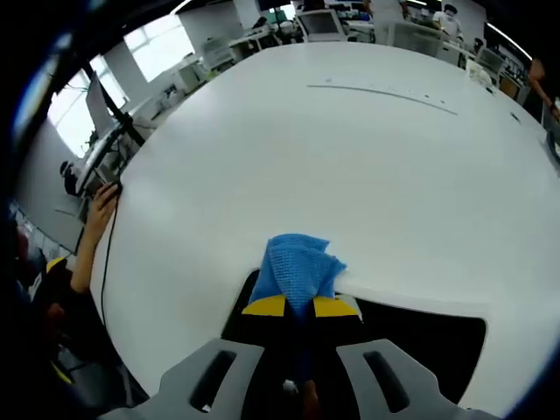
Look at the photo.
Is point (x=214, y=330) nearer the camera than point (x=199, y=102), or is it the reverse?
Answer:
Point (x=214, y=330)
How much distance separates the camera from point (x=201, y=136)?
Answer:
About 11.1 inches
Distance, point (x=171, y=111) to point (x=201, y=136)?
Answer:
About 159.3 inches
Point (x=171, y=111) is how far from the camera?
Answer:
About 111.7 inches
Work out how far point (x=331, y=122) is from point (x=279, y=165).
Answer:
About 3.9 inches
